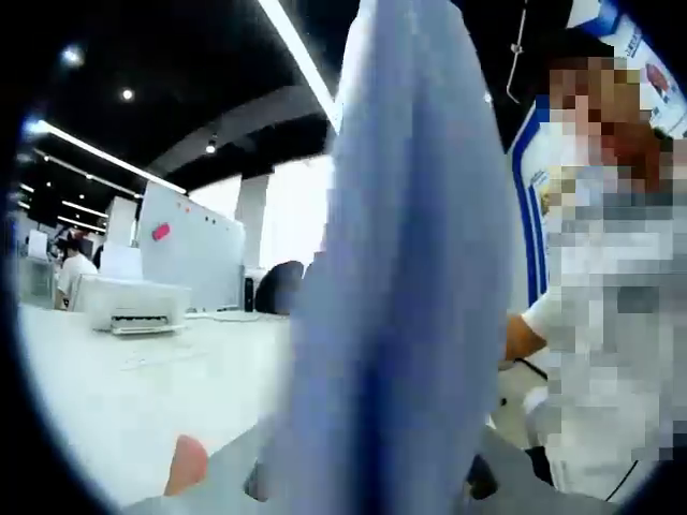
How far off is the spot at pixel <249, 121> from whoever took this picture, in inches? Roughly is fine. 87in.
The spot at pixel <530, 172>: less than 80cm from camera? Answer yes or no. No.
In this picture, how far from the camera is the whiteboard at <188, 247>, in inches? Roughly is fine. 38in.
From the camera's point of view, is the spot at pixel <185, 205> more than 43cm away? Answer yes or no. Yes.
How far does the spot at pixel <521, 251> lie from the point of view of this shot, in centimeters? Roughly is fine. 215cm.
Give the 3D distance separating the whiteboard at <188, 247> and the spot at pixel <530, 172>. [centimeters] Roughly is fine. 303cm.
